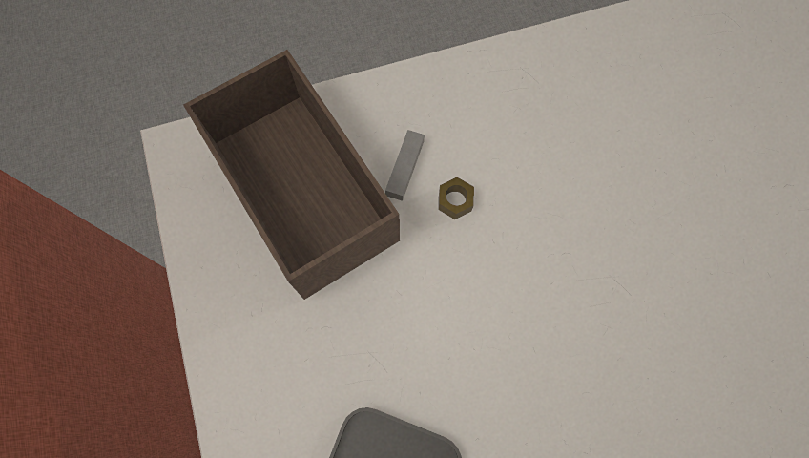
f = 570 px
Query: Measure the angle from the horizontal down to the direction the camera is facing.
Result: 72 deg
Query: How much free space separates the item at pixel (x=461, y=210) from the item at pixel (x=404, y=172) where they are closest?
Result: 3.6 cm
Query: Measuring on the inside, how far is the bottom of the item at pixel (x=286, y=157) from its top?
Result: 8.6 cm
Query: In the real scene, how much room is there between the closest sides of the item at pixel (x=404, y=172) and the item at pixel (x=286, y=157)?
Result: 1.5 cm
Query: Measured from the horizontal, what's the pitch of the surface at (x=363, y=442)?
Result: 0 deg
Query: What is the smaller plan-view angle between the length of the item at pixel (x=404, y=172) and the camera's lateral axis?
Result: 71 deg
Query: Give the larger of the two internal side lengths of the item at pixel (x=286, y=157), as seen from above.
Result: 21.2 cm
